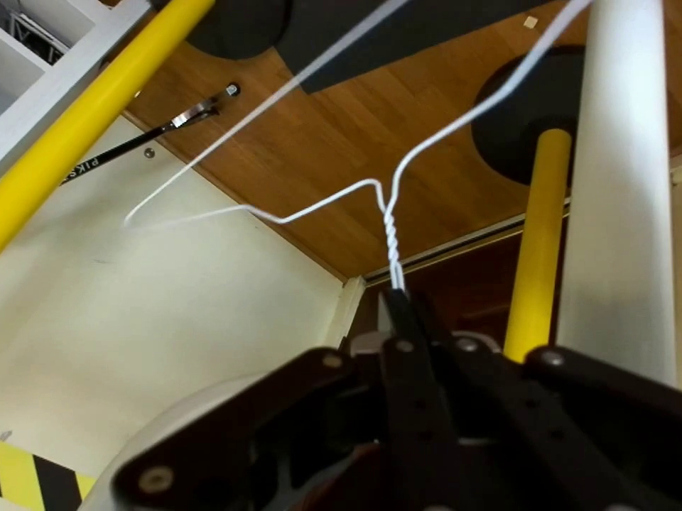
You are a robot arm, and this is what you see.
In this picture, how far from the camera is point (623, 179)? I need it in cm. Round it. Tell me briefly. The z-distance from the camera to point (623, 179) is 24 centimeters.
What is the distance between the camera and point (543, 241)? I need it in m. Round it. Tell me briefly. In this image, the depth of point (543, 241) is roughly 1.00 meters.
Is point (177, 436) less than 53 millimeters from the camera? no
